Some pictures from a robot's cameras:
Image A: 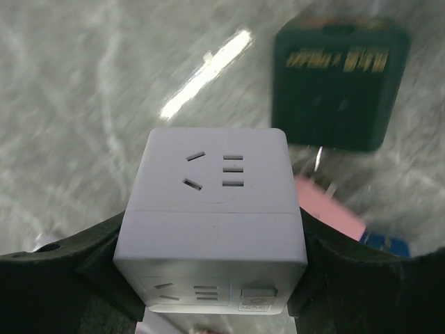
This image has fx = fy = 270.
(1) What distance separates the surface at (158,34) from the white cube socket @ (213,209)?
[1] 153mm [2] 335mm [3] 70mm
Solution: 1
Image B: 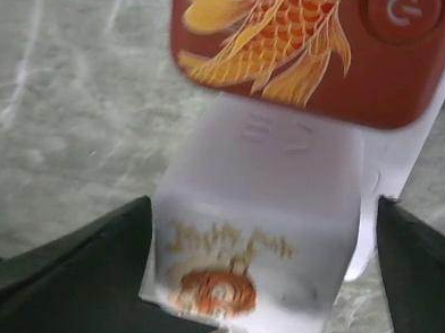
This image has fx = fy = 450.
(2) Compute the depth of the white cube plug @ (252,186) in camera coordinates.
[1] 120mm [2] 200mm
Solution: 1
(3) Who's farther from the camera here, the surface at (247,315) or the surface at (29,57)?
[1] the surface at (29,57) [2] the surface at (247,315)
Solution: 1
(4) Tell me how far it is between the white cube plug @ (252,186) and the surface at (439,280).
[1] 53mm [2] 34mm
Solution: 1
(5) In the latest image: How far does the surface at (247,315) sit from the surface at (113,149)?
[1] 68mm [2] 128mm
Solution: 2
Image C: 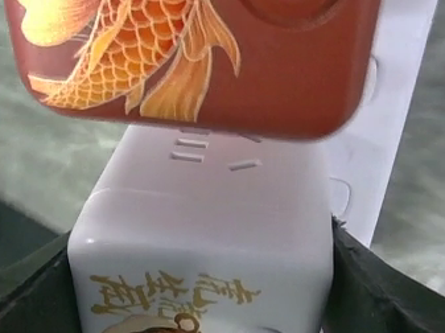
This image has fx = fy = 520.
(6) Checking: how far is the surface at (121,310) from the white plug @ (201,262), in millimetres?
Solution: 23mm
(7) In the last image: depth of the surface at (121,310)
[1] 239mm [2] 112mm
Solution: 2
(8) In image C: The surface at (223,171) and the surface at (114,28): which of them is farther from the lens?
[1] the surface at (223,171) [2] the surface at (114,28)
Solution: 1
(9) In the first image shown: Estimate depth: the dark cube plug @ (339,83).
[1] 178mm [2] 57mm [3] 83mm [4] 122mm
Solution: 4
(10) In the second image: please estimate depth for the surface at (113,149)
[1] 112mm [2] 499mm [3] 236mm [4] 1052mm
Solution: 3
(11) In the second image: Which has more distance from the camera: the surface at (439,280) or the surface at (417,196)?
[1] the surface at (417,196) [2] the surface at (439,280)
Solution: 1
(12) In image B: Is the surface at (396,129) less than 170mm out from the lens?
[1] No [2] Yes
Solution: 2
